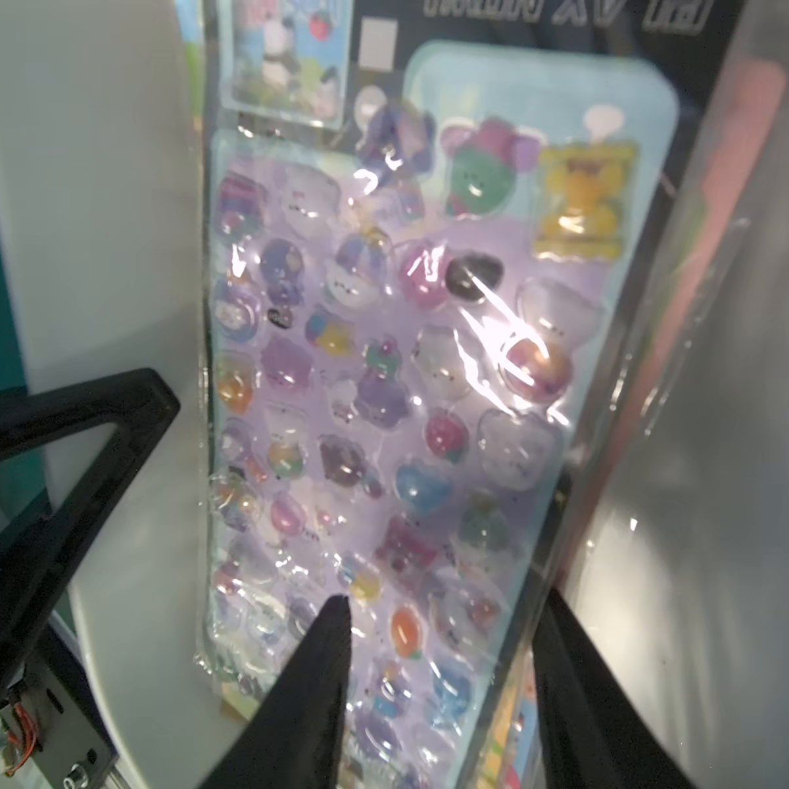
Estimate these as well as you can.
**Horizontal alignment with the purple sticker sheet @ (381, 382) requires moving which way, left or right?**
Left.

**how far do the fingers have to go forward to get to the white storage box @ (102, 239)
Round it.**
2 inches.

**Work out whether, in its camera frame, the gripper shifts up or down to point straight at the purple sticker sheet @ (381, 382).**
Up.

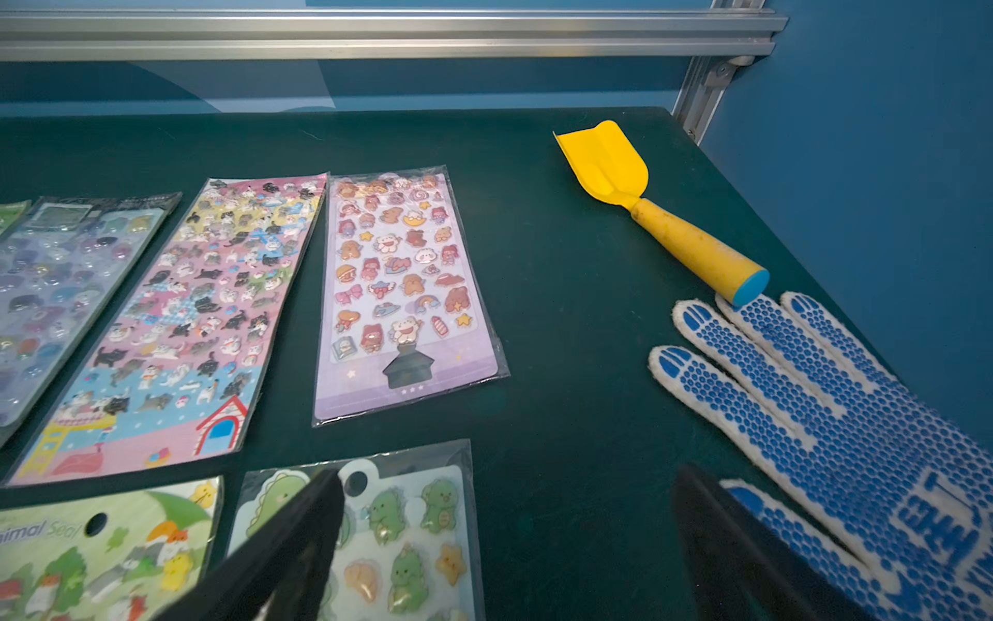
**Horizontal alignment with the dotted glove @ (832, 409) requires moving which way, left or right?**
Right.

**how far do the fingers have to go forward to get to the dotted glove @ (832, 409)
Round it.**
3 inches.

